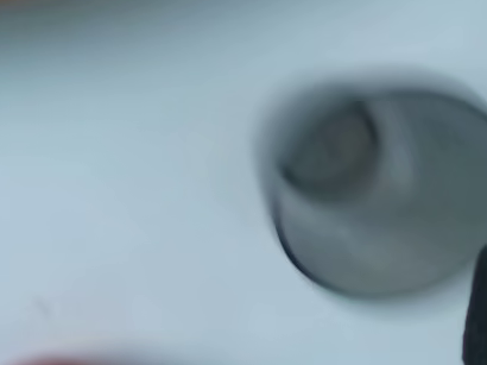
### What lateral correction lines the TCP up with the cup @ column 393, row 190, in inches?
3.7 inches right, roughly.

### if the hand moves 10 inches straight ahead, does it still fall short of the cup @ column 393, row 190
No

